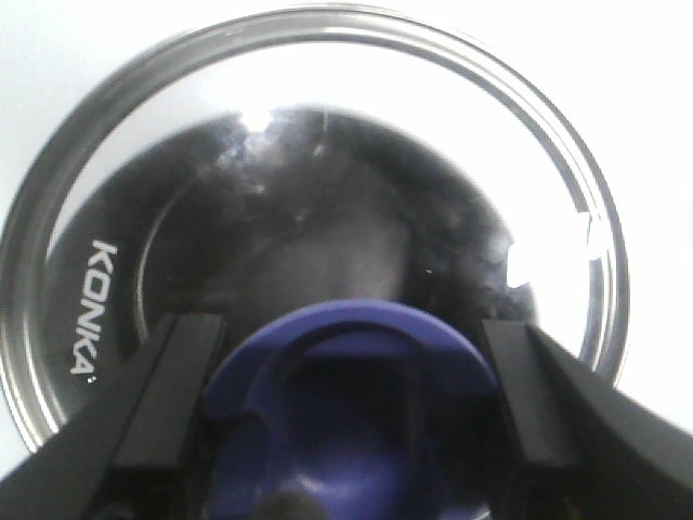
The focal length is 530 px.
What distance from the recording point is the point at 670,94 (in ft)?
0.884

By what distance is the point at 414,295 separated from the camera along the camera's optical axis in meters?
0.234

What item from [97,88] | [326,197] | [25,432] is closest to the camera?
[25,432]

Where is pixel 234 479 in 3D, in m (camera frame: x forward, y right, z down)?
(0.093, -0.020, 0.042)

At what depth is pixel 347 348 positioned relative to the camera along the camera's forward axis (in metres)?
0.101

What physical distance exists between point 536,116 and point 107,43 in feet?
0.614

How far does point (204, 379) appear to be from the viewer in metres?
0.089

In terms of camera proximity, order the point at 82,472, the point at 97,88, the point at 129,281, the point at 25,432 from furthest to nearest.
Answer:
the point at 129,281 → the point at 97,88 → the point at 25,432 → the point at 82,472

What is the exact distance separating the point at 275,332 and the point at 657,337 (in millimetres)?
273

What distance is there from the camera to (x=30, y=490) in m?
0.066

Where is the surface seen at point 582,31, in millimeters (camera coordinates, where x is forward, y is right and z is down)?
(258, 113, -98)

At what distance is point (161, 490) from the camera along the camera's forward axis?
2.87 inches

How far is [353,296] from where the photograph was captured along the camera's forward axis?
233 millimetres

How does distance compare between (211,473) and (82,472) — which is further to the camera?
(211,473)

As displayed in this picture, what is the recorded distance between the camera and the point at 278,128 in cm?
22.1

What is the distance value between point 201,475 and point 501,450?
48mm

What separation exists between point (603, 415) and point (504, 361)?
21 mm

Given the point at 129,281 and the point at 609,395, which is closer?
the point at 609,395

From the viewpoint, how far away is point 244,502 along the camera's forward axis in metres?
0.093

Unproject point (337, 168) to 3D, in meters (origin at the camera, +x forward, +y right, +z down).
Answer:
(0.230, -0.004, -0.029)

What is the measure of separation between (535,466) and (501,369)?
0.021 meters

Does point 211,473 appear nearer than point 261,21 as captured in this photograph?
Yes
